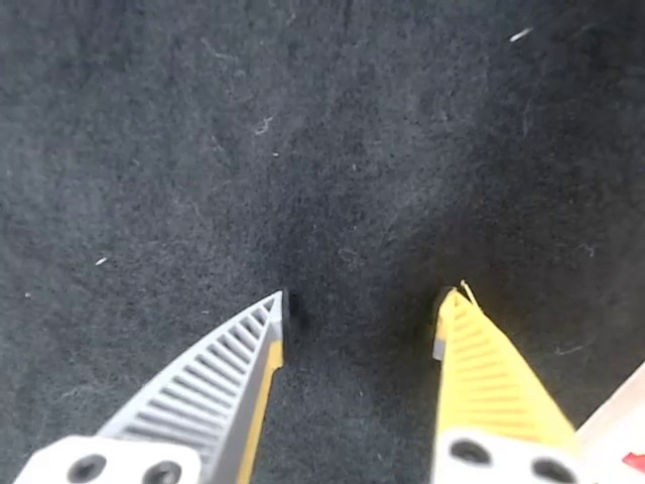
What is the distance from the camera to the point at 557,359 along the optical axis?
0.463 ft

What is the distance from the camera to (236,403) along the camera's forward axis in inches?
3.55

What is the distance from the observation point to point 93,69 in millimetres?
122

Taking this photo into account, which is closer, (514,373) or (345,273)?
(514,373)

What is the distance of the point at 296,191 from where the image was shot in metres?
0.129

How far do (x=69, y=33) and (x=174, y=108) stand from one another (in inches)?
1.26

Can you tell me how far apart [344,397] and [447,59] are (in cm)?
10.5

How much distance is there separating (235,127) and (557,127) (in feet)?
0.284

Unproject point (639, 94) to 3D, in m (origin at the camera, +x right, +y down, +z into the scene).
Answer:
(0.082, -0.039, 0.117)

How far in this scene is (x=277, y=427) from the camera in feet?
0.502

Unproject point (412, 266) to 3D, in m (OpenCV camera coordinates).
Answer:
(0.027, 0.007, 0.133)

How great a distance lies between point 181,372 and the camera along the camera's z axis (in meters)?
0.097

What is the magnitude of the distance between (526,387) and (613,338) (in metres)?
0.067

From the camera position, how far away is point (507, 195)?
0.127m

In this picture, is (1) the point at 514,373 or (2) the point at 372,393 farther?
(2) the point at 372,393

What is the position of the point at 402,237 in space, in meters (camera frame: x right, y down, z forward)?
(0.023, -0.002, 0.131)

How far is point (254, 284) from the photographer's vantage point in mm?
138

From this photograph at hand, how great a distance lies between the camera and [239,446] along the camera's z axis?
8.9 centimetres

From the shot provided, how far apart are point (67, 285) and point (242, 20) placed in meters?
0.094

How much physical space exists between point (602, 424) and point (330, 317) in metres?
0.094
